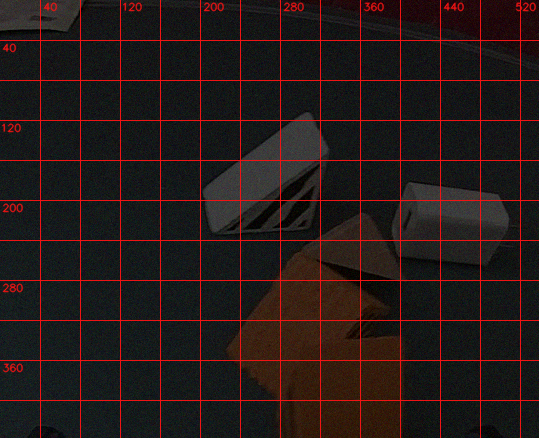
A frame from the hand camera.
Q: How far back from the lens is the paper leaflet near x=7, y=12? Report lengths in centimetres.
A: 36.4 cm
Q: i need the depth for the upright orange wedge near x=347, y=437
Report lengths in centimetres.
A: 12.1 cm
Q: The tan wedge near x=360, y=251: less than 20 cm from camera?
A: yes
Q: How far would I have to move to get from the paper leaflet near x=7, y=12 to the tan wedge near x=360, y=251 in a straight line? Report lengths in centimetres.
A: 37.5 cm
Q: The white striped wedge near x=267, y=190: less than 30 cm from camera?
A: yes
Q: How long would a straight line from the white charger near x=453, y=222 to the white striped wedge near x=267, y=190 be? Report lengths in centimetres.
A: 7.5 cm
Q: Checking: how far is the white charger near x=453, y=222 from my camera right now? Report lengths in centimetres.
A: 19.0 cm
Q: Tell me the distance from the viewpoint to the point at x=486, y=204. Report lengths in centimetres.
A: 19.4 cm
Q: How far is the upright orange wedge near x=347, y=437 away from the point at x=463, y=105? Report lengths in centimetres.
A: 27.4 cm
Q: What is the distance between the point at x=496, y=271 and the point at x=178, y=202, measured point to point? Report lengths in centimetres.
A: 14.5 cm
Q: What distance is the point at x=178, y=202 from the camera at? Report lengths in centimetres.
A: 21.6 cm
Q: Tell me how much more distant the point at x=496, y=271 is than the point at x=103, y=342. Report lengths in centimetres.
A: 4.9 cm
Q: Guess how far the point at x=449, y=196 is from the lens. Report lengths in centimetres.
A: 19.5 cm
